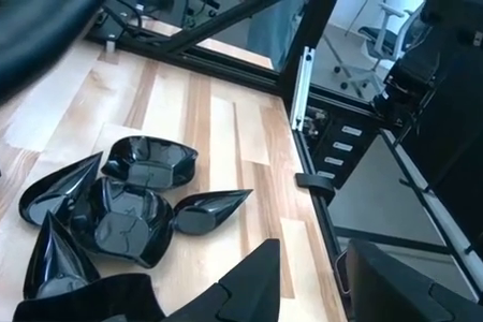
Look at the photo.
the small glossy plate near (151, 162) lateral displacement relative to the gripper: left: 6 in
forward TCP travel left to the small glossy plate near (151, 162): 11 in
